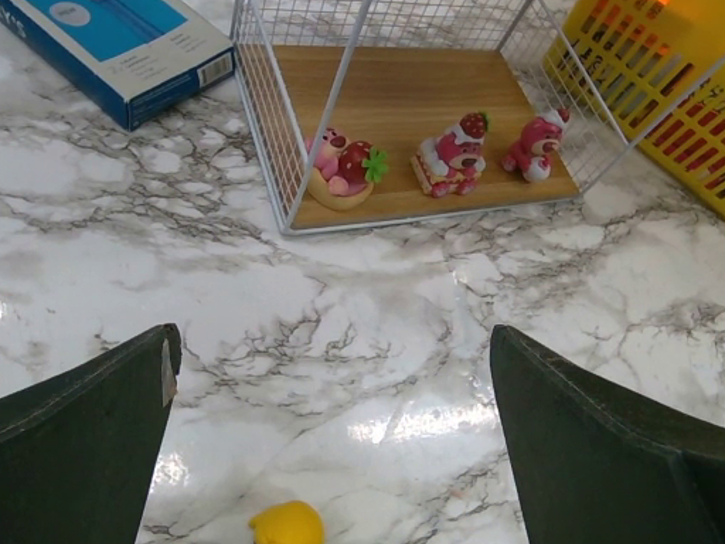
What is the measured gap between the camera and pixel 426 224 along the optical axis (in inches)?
18.59

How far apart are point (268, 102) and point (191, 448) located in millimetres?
267

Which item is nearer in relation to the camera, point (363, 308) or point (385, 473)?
point (385, 473)

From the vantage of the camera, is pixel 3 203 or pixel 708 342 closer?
pixel 3 203

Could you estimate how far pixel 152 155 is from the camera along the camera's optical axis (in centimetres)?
42.0

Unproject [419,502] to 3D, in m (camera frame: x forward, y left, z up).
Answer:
(0.364, -0.038, -0.151)

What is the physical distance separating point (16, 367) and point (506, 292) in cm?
35.7

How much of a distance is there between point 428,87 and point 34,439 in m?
0.509

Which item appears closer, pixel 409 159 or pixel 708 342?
pixel 409 159

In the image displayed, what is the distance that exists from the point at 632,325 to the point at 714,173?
21.0cm

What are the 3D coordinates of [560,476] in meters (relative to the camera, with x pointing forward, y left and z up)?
(0.101, -0.036, -0.037)

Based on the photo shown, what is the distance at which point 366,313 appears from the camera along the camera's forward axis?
41.4 cm

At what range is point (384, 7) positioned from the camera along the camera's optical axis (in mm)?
596

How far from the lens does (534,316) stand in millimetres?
464

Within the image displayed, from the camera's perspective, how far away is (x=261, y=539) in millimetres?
287

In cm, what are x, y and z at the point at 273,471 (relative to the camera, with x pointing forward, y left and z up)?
(34.4, 5.5, -12.4)

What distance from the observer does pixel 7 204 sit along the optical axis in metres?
0.367

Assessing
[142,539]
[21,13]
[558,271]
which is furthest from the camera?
[558,271]

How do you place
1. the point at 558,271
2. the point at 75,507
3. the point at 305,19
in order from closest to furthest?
the point at 75,507
the point at 558,271
the point at 305,19

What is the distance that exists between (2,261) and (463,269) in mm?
335

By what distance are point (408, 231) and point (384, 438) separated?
0.172 m

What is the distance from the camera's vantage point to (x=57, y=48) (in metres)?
0.407

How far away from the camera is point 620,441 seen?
0.255 ft
